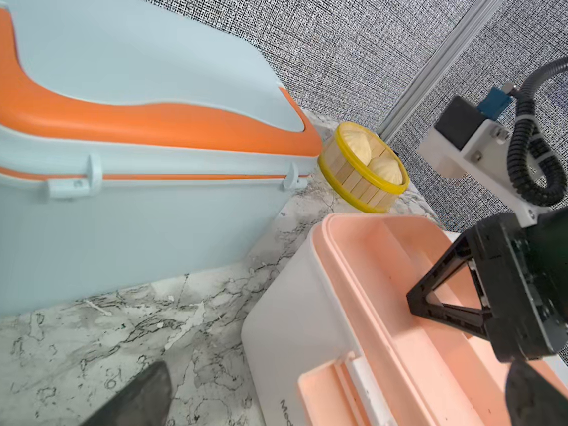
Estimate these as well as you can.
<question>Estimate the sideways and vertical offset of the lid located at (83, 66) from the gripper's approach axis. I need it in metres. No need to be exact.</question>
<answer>The gripper should go 0.12 m to the left and 0.06 m up.</answer>
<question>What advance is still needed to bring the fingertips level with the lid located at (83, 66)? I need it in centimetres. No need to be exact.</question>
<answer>Approximately 11 cm.</answer>
